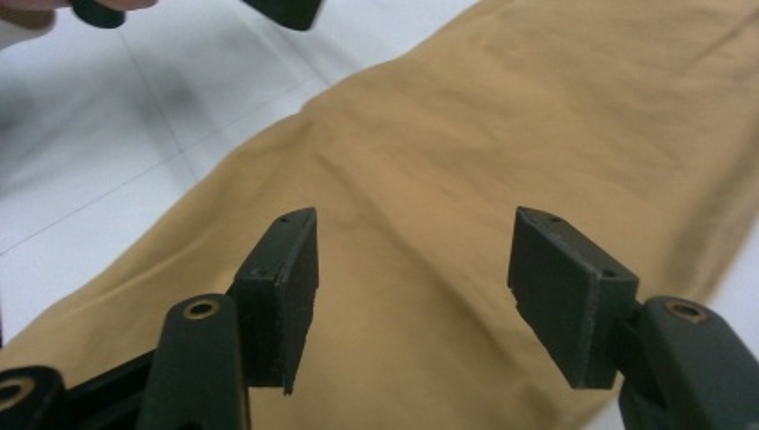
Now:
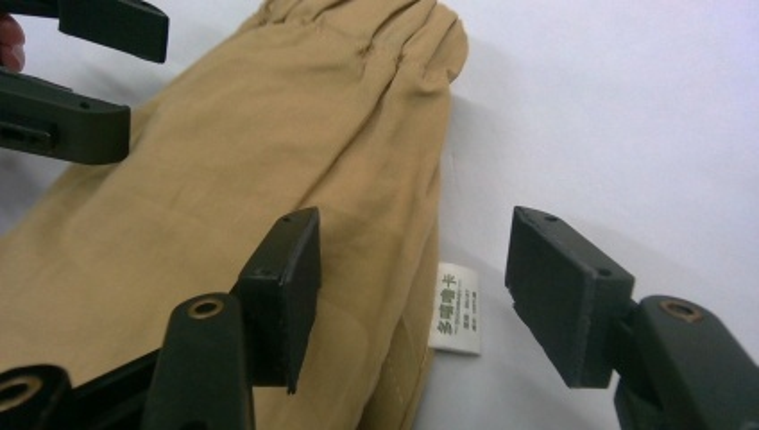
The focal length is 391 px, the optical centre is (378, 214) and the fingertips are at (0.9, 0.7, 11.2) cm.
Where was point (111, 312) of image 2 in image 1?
[542, 99]
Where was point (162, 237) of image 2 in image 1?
[572, 62]
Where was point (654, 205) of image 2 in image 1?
out of view
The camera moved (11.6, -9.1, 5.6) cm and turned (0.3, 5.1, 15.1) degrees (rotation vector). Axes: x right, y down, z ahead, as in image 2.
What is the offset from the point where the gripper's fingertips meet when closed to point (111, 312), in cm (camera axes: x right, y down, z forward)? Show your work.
Same point in image 1: (542, 99)
Lens distortion: small
Corrected for the turn = (542, 99) rotated by (-0.3, -5.1, -15.1) degrees = (469, 71)
Parallax in x = 469 - 111 = 358 px
Pixels from centre = 469 - 378 = 91 px
Depth = (focal length * move right - pixels from centre * move ahead) / parallax = (391 * 11.6 - 91 * 5.6) / 358 = (4535.6 - 509.6) / 358 = 4026 / 358 = 11.2 cm
Right of the camera = (x - centre x) * depth / focal length = (111 - 378) * 11.2 / 391 = -7.6 cm
Down from the camera = (y - centre y) * depth / focal length = (312 - 214) * 11.2 / 391 = 2.8 cm
From the fingertips = (right, down, depth) - fingertips = (-7.6, 2.8, 11.2) - (0.9, 0.7, 11.2) = (-8.5, 2.1, 0.0) cm
Would closing now pinch that exact spot? no
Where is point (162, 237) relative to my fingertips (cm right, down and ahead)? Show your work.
Same point in image 1: (572, 62)
Lens distortion: small
Corrected for the turn = (572, 62) rotated by (-0.3, -5.1, -15.1) degrees = (487, 30)
Parallax in x = 487 - 162 = 325 px
Pixels from centre = 487 - 378 = 109 px
Depth = (focal length * move right - pixels from centre * move ahead) / parallax = (391 * 11.6 - 109 * 5.6) / 325 = (4535.6 - 610.4) / 325 = 3925.2 / 325 = 12.1 cm
Right of the camera = (x - centre x) * depth / focal length = (162 - 378) * 12.1 / 391 = -6.7 cm
Down from the camera = (y - centre y) * depth / focal length = (237 - 214) * 12.1 / 391 = 0.7 cm
From the fingertips = (right, down, depth) - fingertips = (-6.7, 0.7, 12.1) - (0.9, 0.7, 11.2) = (-7.6, 0.0, 0.9) cm
Would closing now pinch that exact spot? no
